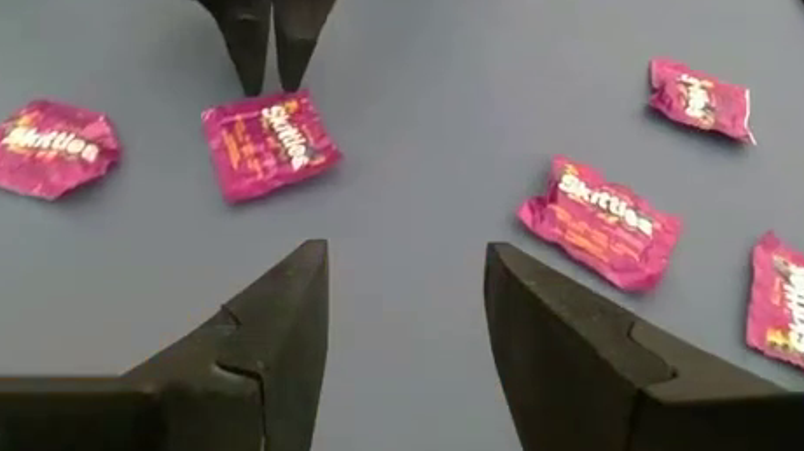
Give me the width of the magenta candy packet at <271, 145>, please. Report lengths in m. 0.073
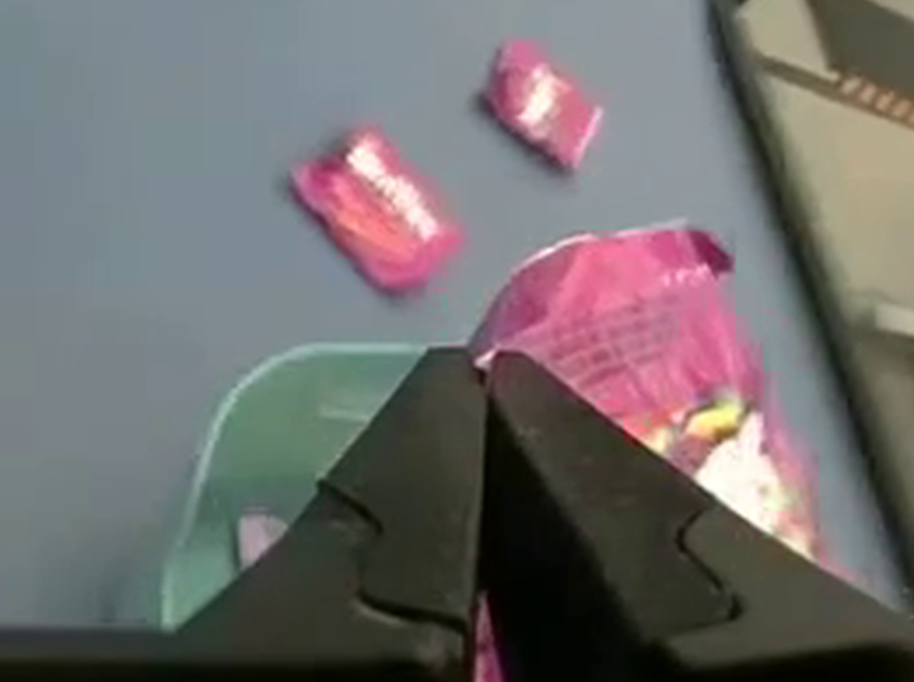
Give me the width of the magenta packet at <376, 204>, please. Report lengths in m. 0.078
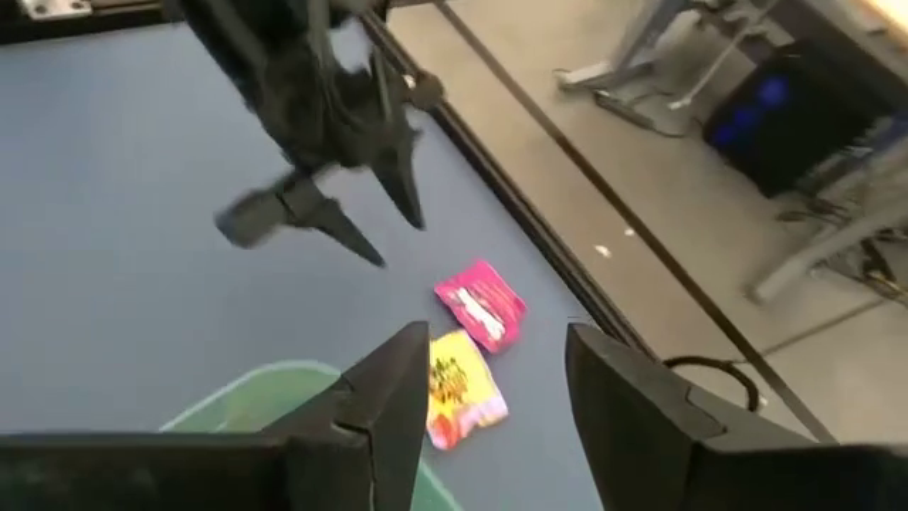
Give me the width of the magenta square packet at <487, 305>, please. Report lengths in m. 0.083
